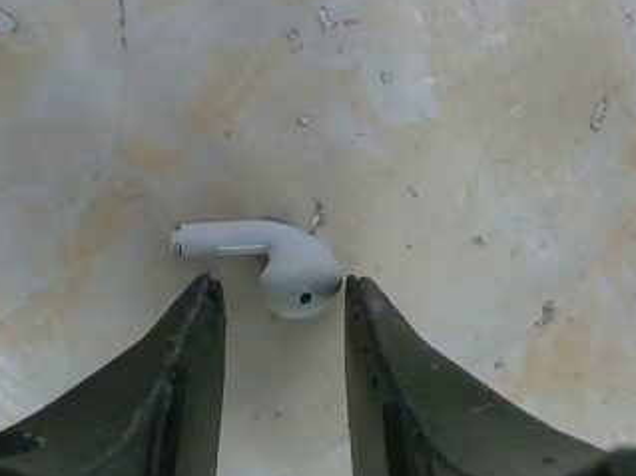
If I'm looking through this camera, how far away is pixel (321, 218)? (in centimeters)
15.3

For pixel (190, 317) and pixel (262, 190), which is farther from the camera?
pixel (262, 190)

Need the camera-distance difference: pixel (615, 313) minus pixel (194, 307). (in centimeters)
4.3

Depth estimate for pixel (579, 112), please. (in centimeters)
15.6

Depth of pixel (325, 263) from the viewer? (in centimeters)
15.4

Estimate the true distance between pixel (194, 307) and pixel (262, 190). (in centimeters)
3.2

